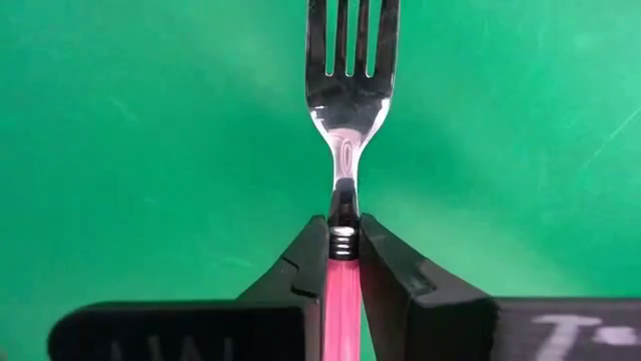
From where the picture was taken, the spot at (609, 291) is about 6.2 inches away.
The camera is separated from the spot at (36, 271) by 7.3 inches.
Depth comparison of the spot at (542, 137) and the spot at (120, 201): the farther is the spot at (120, 201).
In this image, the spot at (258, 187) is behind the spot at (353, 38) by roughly 2.1 inches.
